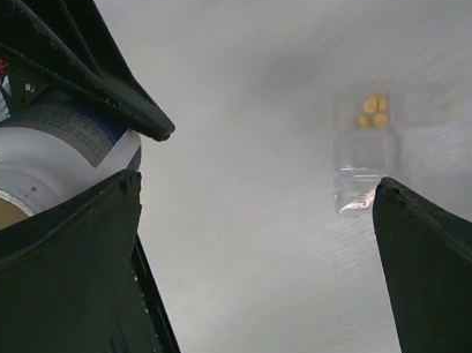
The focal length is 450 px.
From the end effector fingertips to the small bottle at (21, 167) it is 2.7in.
